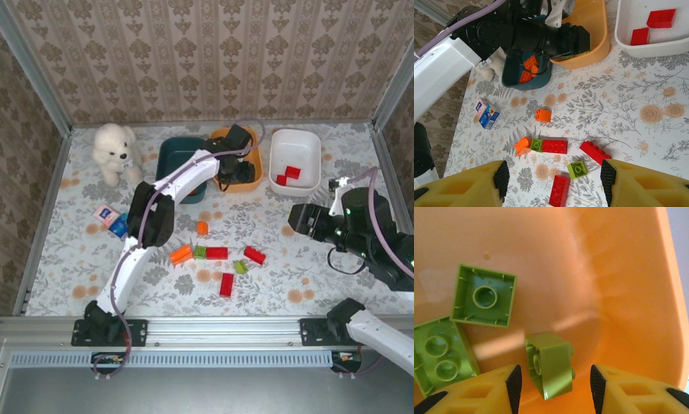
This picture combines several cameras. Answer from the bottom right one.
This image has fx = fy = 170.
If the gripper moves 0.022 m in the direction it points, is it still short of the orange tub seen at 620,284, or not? Yes.
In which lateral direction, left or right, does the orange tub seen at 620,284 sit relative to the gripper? Right.
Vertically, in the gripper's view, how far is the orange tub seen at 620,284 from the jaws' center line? 0.040 m up.
